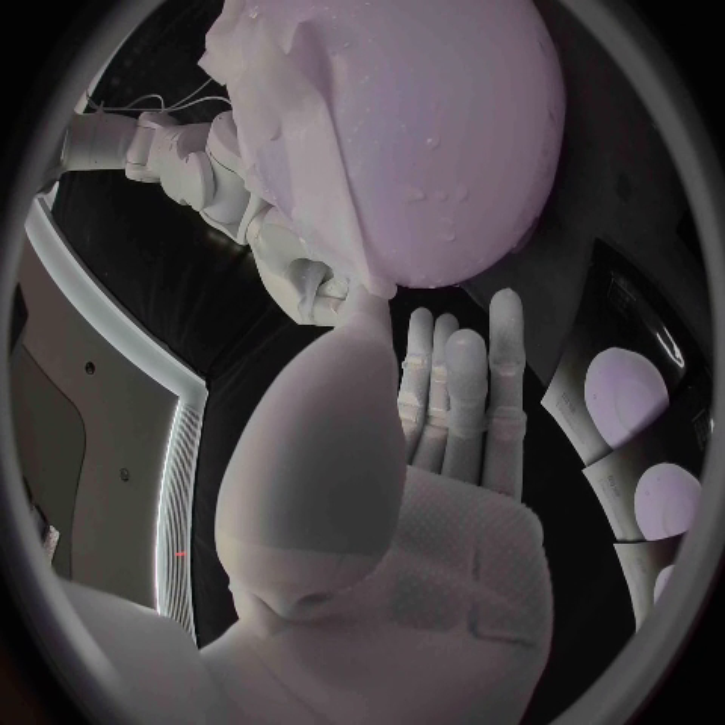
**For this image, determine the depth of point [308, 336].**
Approx. 924 millimetres

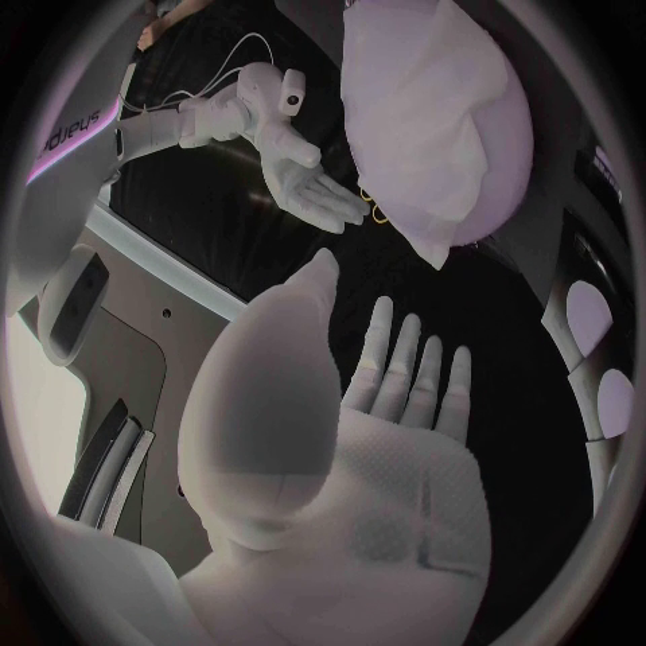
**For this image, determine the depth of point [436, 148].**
Approx. 72 millimetres

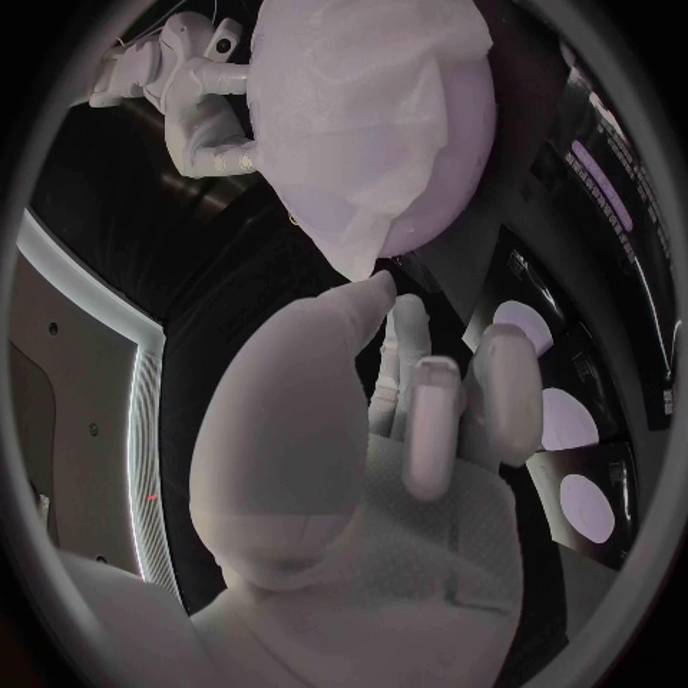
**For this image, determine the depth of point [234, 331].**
Approx. 762 millimetres

